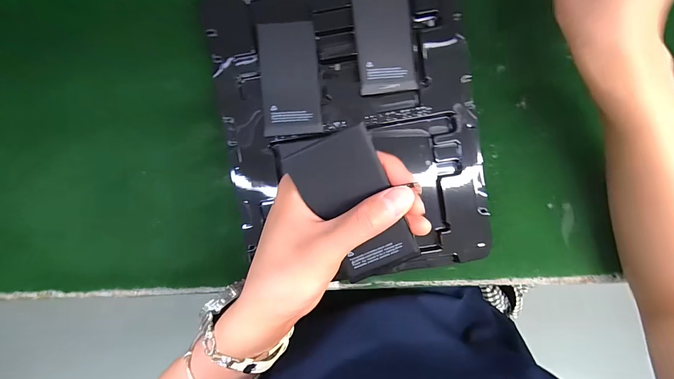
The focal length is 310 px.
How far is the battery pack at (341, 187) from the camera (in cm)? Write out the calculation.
Opposite edges: (320, 139), (378, 273)
Physical span ≈ 8.7 cm
Span in the image = √((378 − 320)² + (273 − 139)²) = 146 px
Distance = focal length × physical span / span in the image = 310 × 8.7 / 146 = 18.5 cm
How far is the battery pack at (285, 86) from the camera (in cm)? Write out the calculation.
Opposite edges: (285, 22), (293, 135)
Physical span ≈ 9.7 cm
Span in the image = √((293 − 285)² + (135 − 22)²) = 113 px
Distance = focal length × physical span / span in the image = 310 × 9.7 / 113 = 26.6 cm
